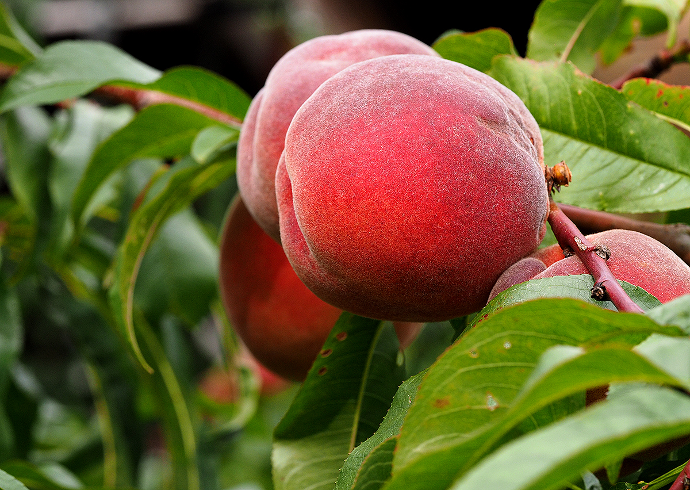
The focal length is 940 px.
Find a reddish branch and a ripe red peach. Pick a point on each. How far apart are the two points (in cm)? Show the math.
Reddish branch: pixel (584, 245), depth ≈ 22.8 cm
Ripe red peach: pixel (410, 187), depth ≈ 22.6 cm
Offset across the image ≈ 4.4 cm
Depth offset = 22.8 − 22.6 = 0.2 cm
Distance = √(offset across the image² + depth offset²) = √(4.4² + 0.2²) = 4.4 cm
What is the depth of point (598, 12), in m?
0.341
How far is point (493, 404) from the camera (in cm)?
20.2
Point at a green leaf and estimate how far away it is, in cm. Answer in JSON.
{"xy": [148, 231], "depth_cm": 34.1}
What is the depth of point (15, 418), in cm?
43.0
